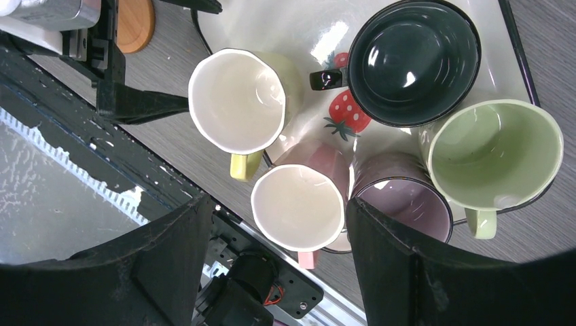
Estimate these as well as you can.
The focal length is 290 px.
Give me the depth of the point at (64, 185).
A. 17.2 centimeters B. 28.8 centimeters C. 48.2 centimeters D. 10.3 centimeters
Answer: C.
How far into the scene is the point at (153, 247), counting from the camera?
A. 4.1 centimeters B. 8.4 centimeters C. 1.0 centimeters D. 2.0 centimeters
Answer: B.
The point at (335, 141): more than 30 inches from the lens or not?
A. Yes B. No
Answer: B.
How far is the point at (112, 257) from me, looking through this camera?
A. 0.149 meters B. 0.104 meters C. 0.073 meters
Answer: C.
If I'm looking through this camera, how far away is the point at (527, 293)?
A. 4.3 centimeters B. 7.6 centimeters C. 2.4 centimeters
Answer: A.
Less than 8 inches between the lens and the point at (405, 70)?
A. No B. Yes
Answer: A.
